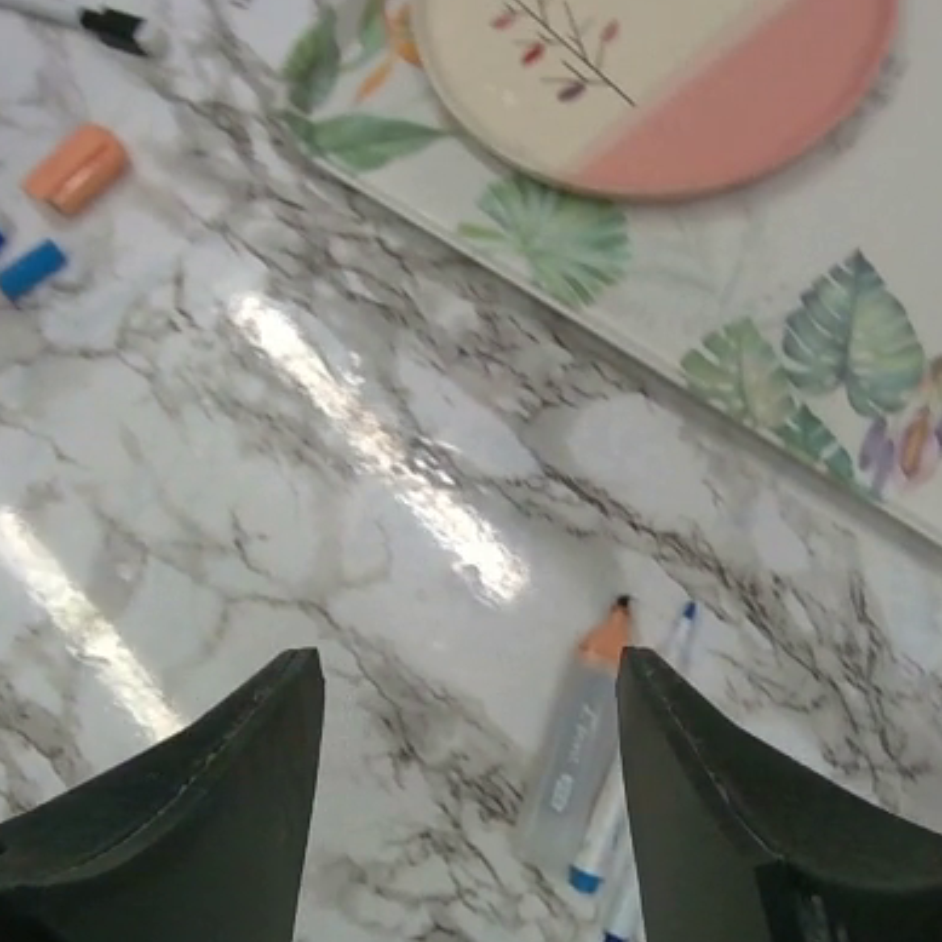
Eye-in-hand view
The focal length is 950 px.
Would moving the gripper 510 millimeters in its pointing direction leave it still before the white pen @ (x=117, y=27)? nope
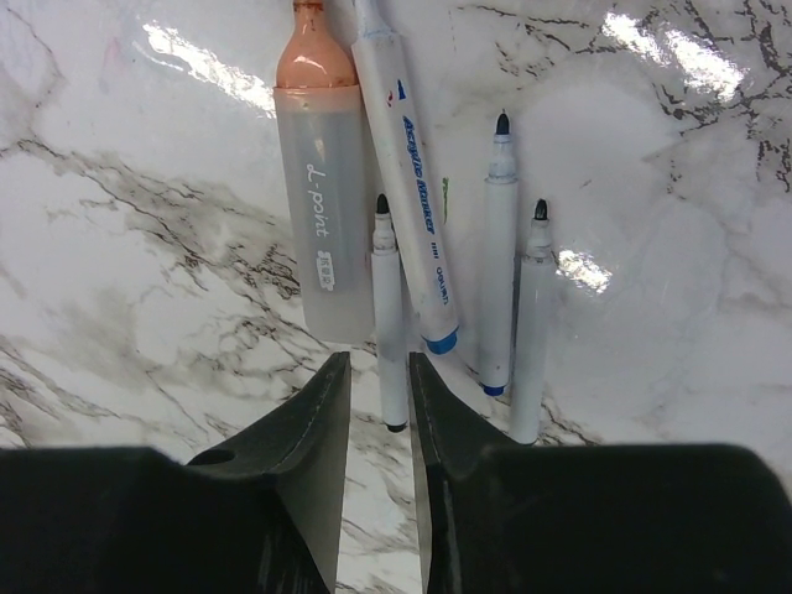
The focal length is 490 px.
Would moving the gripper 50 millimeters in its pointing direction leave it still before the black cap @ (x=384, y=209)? nope
